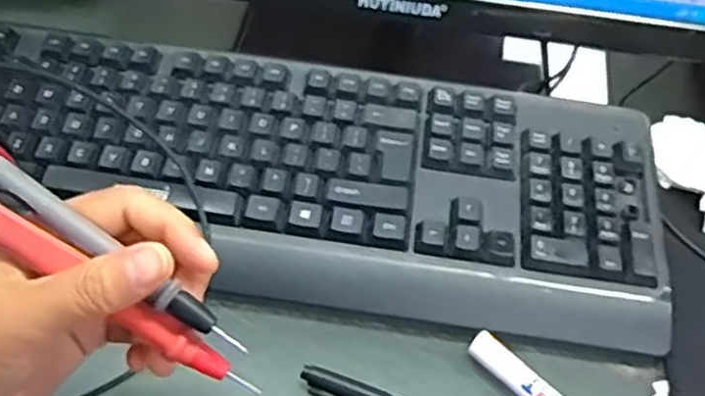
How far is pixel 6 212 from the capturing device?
0.275 m

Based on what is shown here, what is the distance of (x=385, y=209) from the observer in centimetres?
41.7

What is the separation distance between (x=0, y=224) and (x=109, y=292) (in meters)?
0.055

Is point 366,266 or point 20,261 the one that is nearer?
point 20,261

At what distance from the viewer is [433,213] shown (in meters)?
0.421

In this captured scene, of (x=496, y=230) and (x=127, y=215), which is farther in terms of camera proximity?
(x=496, y=230)

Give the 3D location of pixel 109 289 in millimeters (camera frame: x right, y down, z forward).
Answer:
(-85, 32, 258)

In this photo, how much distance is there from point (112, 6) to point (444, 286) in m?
0.337

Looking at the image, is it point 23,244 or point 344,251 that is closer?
point 23,244

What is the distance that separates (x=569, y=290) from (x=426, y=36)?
0.253 meters

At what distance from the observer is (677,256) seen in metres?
0.429

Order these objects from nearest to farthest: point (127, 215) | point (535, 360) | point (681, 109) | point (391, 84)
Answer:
point (127, 215) < point (535, 360) < point (391, 84) < point (681, 109)

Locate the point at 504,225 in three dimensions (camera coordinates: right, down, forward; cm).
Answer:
(8.7, 1.6, 42.2)

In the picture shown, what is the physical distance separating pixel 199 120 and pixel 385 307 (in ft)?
0.517

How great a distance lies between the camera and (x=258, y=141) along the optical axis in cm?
43.6

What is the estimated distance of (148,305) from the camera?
272mm

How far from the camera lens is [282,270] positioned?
0.407 meters

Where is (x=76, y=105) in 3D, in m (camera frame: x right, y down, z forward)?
(-0.167, -0.056, 0.438)

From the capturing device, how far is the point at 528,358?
15.85 inches

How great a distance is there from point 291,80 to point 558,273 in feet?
0.653

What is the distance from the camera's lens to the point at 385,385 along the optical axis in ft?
1.277

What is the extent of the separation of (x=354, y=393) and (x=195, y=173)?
0.152m

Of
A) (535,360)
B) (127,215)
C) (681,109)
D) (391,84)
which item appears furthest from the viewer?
(681,109)
